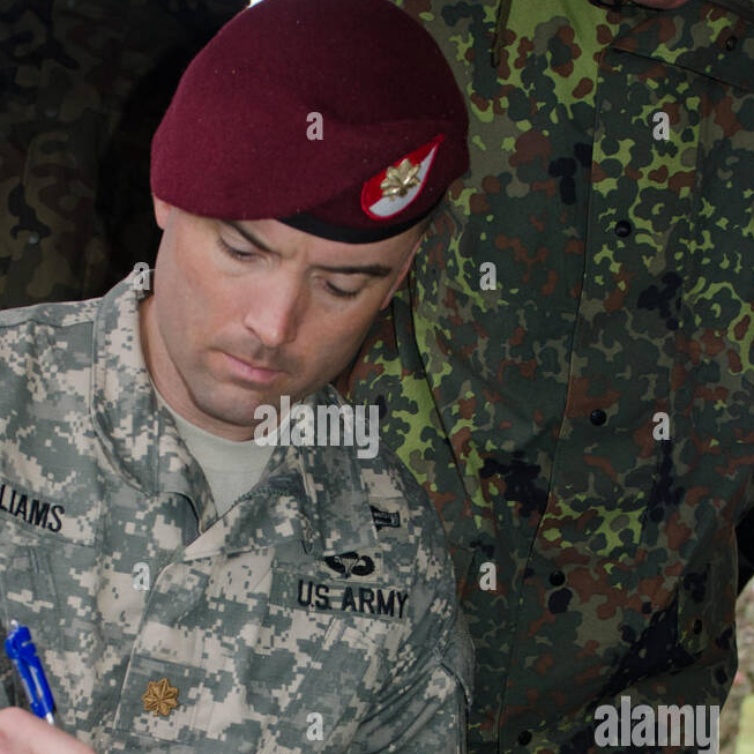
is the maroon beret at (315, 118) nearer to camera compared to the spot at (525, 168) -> yes
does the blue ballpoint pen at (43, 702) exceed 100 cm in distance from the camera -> yes
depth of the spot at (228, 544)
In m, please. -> 1.637 m
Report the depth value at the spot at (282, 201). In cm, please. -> 155.0 cm
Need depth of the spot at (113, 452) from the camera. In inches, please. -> 64.5 in
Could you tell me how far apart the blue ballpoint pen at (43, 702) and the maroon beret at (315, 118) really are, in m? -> 0.404 m
